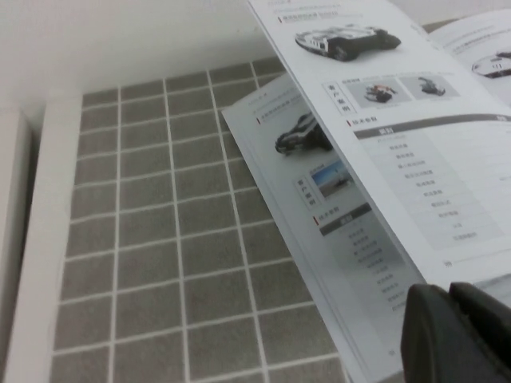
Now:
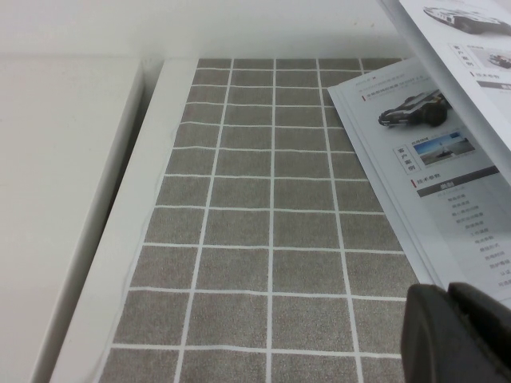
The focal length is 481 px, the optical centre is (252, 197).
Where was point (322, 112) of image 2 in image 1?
[220, 141]
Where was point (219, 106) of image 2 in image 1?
[113, 156]
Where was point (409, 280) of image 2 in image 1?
[321, 335]
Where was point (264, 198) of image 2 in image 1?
[172, 266]
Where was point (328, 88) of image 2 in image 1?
[223, 112]
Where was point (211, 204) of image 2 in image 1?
[119, 287]
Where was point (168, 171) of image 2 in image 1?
[68, 255]
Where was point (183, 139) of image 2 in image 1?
[79, 208]
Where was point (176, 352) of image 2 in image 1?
out of view
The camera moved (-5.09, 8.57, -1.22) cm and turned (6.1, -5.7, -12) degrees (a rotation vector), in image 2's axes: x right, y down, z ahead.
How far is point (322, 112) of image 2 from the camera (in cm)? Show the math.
Match in image 1: (220, 141)
Lens distortion: small
Corrected for the turn = (220, 141) rotated by (-6.1, 5.7, 12) degrees = (275, 192)
Shift in y = 192 - 112 = 80 px
Pixels from centre = 192 - 197 = -5 px
Depth = (focal length · move down - pixels from centre · move ahead) / shift = (481 · 8.57 - (-5) · (-1.22)) / 80 = (4122.17 - 6.1) / 80 = 4116.07 / 80 = 51.5 cm
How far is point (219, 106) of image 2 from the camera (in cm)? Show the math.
Match in image 1: (113, 156)
Lens distortion: small
Corrected for the turn = (113, 156) rotated by (-6.1, 5.7, 12) degrees = (170, 185)
Shift in y = 185 - 106 = 79 px
Pixels from centre = 185 - 197 = -12 px
Depth = (focal length · move down - pixels from centre · move ahead) / shift = (481 · 8.57 - (-12) · (-1.22)) / 79 = (4122.17 - 14.64) / 79 = 4107.53 / 79 = 52.0 cm
